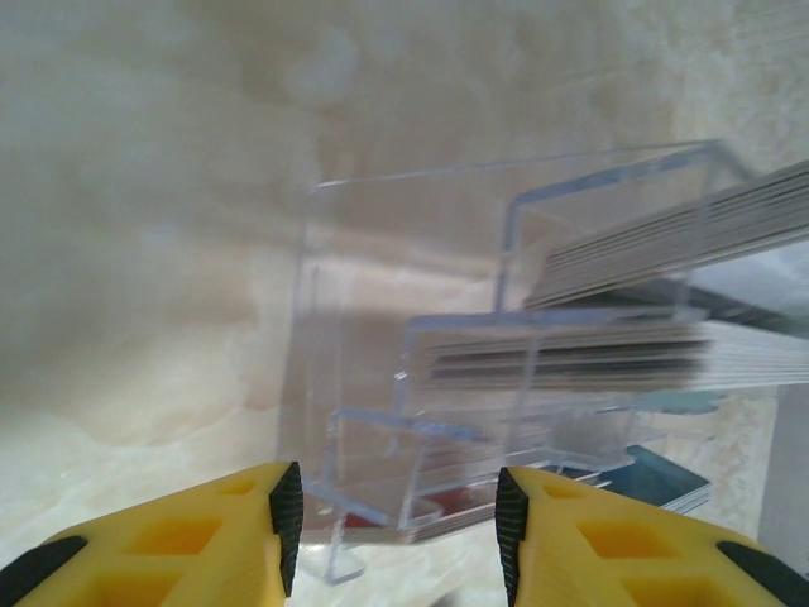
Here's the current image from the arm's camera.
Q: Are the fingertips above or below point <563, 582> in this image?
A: The fingertips appear above point <563, 582> in the image.
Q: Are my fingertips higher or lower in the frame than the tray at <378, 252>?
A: In the frame, the fingertips appear lower than the tray at <378, 252>.
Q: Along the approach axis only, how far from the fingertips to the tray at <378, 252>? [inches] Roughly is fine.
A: In the gripper's forward direction, the gap from the tips to the tray at <378, 252> measures 3 in.
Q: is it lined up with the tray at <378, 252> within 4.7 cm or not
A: Yes
